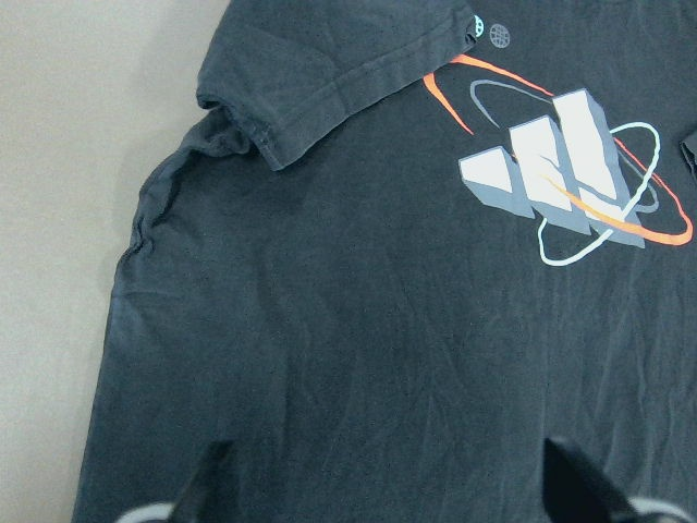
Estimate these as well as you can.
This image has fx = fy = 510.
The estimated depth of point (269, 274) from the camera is 28.1 cm.
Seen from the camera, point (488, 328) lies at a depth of 32.3 cm.
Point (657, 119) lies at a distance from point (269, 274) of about 33.2 cm.
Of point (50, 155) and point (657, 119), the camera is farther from point (657, 119).
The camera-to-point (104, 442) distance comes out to 23.4 cm.
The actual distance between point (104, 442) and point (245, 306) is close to 9.2 cm.
